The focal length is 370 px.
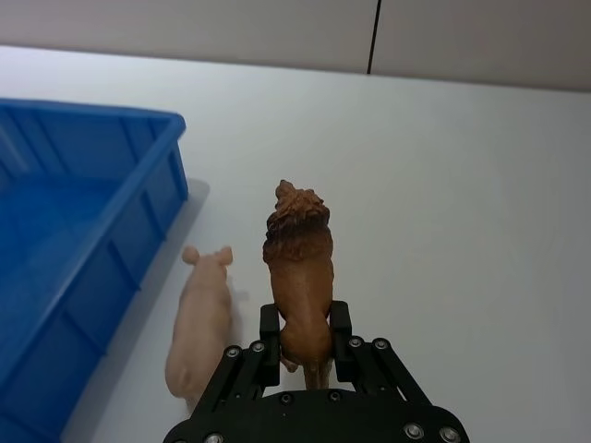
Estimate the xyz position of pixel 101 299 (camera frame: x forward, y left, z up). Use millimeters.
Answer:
(209, 111, -45)

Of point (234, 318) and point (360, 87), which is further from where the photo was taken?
point (360, 87)

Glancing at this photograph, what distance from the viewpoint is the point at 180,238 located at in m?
0.287

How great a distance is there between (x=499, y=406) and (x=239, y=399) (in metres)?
0.164

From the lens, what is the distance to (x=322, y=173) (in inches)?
13.51

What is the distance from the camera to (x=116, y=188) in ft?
1.053

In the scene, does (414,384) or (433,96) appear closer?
(414,384)

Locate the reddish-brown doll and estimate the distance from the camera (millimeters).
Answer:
(297, 268), 162 millimeters

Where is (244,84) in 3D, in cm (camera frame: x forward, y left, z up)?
(46.4, 6.4, 17.6)

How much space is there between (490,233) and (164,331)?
0.838ft

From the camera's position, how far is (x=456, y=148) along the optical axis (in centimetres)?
37.1

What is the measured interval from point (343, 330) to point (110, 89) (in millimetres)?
446

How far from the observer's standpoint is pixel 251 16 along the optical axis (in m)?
0.467

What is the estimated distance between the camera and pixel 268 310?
0.535 feet

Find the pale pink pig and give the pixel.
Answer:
(199,323)

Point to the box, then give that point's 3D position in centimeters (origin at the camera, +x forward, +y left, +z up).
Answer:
(139,231), at (24.4, 10.3, -0.6)

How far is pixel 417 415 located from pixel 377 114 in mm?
366

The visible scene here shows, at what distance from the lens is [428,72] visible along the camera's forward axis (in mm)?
481

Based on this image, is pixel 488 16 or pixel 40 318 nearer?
pixel 40 318

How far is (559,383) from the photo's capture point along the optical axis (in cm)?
21.1
